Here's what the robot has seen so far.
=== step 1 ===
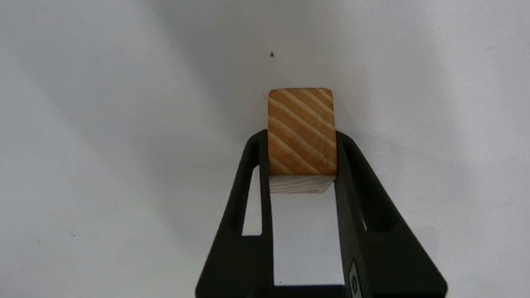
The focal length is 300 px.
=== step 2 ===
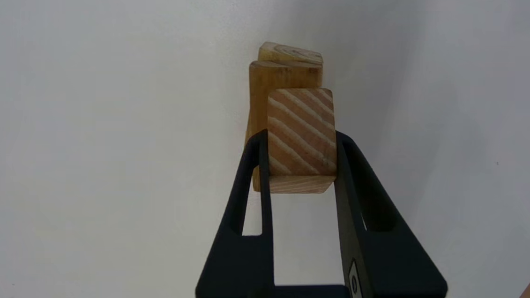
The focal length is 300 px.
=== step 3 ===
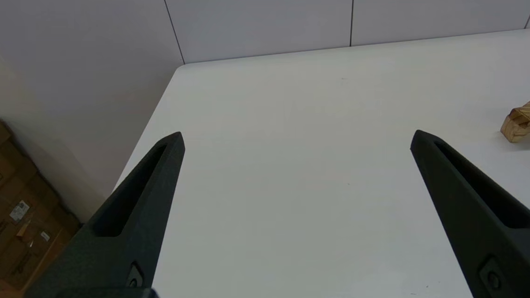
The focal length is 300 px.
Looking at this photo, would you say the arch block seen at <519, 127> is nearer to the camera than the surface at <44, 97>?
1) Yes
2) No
1)
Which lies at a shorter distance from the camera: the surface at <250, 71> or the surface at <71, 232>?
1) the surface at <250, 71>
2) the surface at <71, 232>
1)
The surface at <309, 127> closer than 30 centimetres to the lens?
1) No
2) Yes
1)
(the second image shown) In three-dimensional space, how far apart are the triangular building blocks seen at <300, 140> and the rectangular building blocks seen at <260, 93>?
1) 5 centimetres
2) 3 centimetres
2)
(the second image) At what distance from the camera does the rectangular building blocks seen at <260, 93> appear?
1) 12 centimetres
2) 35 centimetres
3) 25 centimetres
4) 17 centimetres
1)
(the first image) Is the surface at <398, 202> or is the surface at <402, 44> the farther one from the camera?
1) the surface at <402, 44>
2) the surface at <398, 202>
2)
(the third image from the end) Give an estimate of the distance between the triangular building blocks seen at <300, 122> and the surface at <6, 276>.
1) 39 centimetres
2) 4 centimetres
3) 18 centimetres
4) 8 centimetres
3)
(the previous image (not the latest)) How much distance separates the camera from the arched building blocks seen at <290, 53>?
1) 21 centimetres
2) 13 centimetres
2)
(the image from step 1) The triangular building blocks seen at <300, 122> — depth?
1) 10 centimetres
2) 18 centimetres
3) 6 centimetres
1)
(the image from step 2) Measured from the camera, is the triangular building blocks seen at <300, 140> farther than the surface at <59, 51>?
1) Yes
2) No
2)
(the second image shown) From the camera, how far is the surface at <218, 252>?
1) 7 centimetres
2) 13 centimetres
1)
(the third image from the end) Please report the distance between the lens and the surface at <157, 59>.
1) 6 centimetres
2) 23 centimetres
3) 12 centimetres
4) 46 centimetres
3)
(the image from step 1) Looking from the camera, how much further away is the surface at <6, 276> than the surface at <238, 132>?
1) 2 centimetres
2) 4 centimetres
2)
